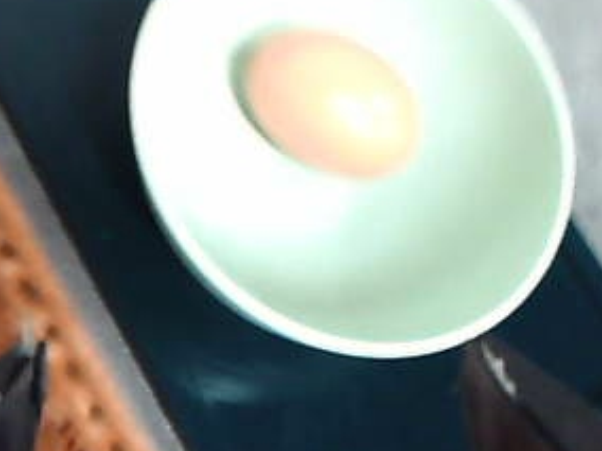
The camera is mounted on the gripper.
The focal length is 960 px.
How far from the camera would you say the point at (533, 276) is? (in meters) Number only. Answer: 0.284
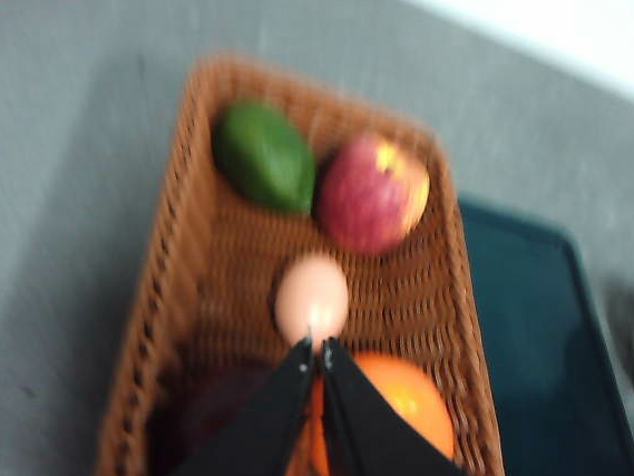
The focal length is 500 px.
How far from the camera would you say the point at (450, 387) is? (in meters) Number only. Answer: 0.297
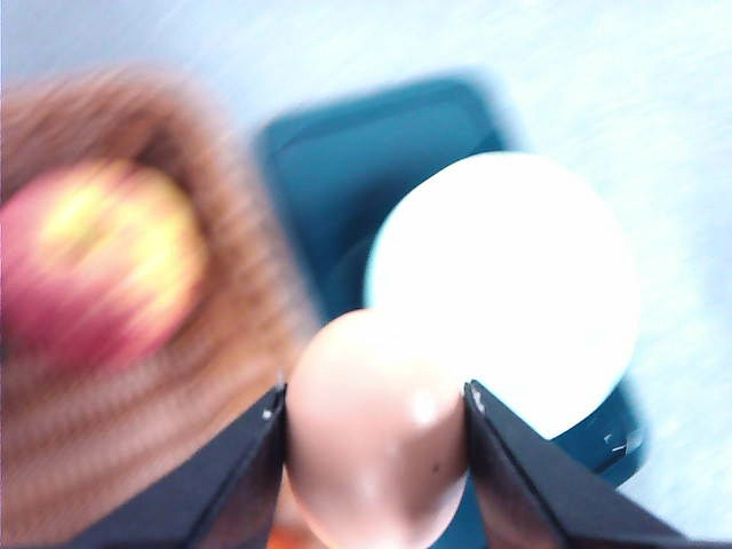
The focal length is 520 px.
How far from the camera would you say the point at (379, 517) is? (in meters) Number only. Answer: 0.106
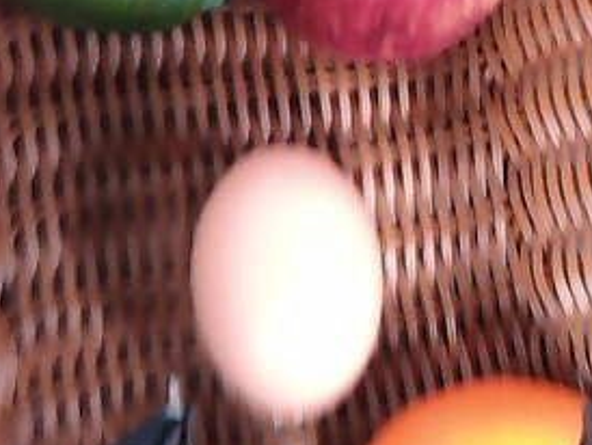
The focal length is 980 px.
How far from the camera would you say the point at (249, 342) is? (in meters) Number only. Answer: 0.216
